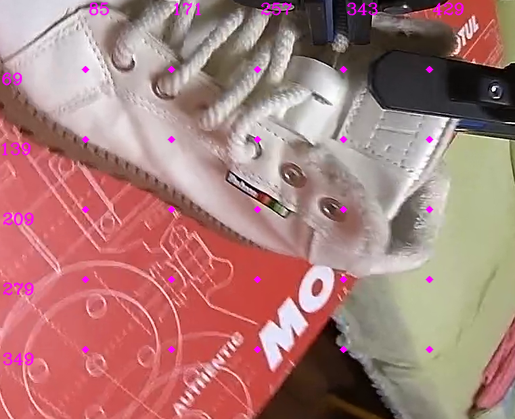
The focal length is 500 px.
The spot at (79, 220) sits 23.4 centimetres from the camera.
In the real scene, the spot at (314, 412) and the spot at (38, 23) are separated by 166.5 centimetres, point to point.
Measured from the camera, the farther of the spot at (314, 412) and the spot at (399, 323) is the spot at (314, 412).
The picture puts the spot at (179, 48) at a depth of 15.8 centimetres.
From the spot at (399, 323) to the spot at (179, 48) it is 103.4 centimetres.
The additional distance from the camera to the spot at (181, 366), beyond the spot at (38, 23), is 14.4 centimetres.
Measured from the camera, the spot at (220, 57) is 16.1 centimetres away.
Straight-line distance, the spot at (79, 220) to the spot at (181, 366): 11.4 centimetres.
